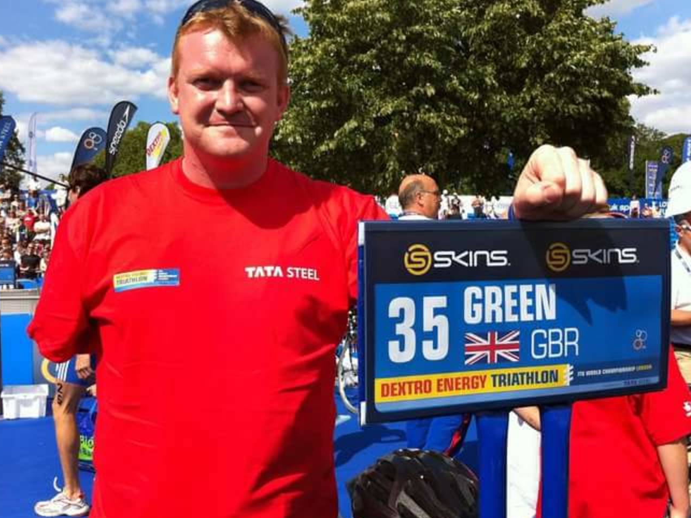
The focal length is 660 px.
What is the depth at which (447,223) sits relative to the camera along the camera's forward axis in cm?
108

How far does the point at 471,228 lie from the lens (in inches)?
43.2

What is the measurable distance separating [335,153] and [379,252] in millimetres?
16762

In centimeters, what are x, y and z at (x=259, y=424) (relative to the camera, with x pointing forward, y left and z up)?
(131, 17, -33)

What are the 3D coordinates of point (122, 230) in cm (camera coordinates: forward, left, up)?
(138, 46, 6)

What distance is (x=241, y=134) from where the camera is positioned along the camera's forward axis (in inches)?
53.7

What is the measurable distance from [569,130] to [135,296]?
65.4 ft

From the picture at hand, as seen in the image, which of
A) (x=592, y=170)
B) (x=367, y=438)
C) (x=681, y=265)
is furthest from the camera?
(x=367, y=438)

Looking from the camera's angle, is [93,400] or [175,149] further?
[175,149]

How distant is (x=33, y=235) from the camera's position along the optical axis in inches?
815

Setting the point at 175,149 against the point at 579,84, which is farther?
the point at 175,149

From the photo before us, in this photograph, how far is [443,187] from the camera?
65.1ft

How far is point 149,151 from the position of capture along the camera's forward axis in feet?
37.6

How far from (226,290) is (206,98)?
393mm

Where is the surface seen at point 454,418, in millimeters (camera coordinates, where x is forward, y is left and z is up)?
(4344, -713, -1050)

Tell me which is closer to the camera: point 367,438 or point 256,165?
point 256,165

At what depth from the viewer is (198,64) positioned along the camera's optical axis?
136 cm

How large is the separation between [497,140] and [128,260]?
18.6 m

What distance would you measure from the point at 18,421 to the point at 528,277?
6.50 meters

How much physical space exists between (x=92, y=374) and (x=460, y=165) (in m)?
16.3

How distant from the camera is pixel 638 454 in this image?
188 cm

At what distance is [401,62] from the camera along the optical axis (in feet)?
56.2

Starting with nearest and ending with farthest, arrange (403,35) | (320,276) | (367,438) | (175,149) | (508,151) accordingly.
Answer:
(320,276)
(367,438)
(403,35)
(508,151)
(175,149)
